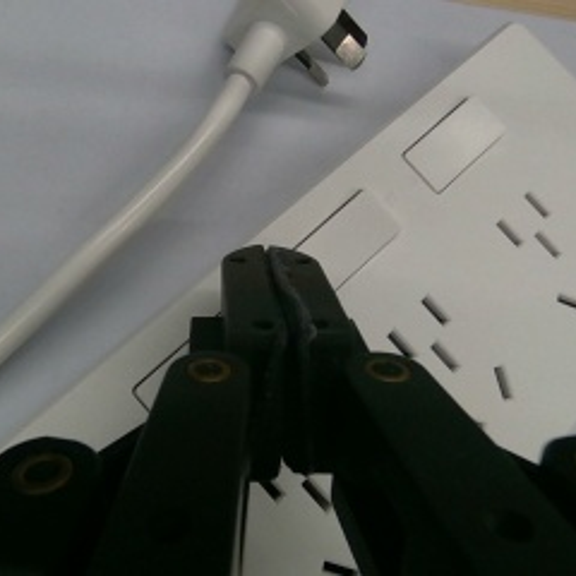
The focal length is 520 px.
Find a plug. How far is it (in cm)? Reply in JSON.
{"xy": [274, 27], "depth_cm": 13.6}
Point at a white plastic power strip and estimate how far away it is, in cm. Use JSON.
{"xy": [507, 238], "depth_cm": 13.2}
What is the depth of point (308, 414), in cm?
7.9
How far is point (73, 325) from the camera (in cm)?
13.3
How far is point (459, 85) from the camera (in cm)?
14.1
